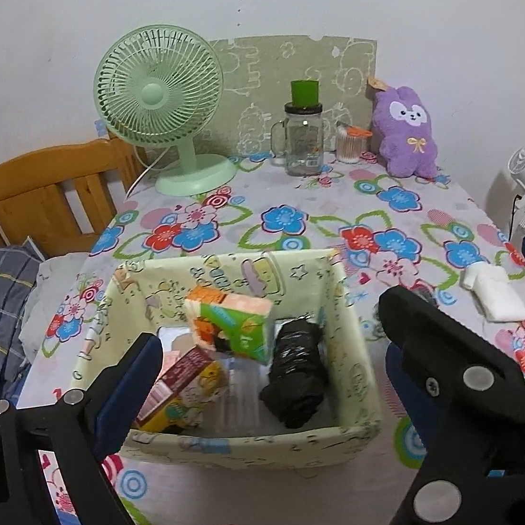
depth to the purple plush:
51.2 cm
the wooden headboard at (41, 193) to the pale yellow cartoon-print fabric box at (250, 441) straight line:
89.0 cm
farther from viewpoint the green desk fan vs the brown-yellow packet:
the green desk fan
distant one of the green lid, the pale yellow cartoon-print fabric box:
the green lid
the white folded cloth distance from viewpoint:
27.1 cm
